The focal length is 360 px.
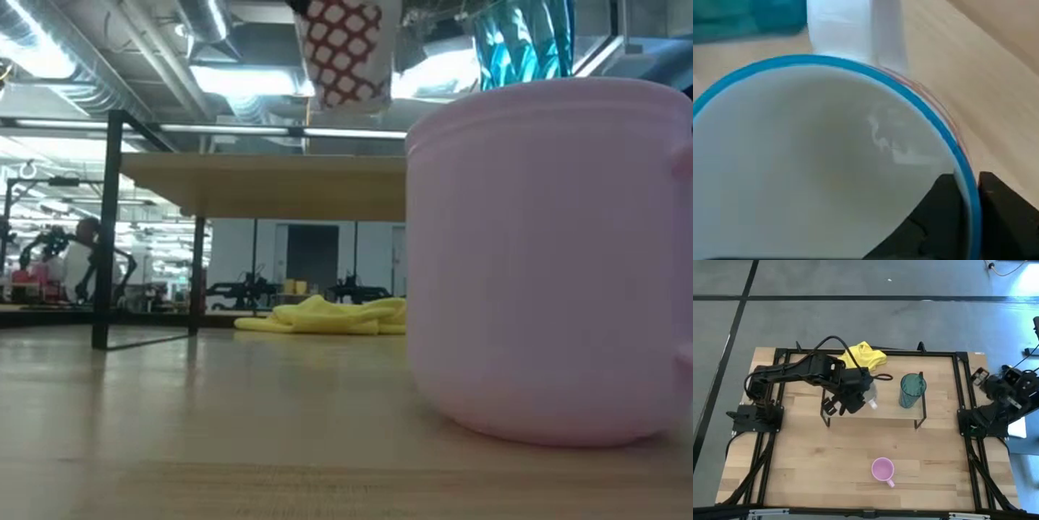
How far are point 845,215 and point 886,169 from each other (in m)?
0.023

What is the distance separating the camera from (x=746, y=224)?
0.124 m

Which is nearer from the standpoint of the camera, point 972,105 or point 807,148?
point 807,148

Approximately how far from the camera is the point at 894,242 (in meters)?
0.063

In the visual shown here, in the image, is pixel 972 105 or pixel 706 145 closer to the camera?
pixel 706 145

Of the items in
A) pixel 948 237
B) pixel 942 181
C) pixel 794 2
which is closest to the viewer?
pixel 948 237

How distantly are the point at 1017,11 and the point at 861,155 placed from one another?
28.0 cm

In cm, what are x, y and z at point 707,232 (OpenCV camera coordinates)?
(-4.6, 3.1, 11.7)

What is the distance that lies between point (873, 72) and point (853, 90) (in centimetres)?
3.0

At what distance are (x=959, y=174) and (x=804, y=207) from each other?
7.0cm

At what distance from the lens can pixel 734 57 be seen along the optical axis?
34.4 centimetres

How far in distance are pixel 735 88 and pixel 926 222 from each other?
6.4 centimetres

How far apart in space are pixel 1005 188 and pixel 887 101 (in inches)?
2.08

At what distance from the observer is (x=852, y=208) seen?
13.9 cm

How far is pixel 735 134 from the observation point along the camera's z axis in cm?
11.6

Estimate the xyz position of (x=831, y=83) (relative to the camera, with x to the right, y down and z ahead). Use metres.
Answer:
(-0.010, -0.015, 0.117)

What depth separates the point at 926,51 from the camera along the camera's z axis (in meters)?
0.240

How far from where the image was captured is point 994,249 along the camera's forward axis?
73 millimetres

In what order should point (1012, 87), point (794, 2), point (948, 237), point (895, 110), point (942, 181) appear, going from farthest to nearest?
point (794, 2), point (1012, 87), point (895, 110), point (942, 181), point (948, 237)

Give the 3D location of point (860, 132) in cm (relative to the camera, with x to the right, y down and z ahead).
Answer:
(-0.2, 0.1, 13.3)

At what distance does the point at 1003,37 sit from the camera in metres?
0.345

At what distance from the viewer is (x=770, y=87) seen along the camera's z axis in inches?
4.26

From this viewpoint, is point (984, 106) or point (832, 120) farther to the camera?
point (984, 106)
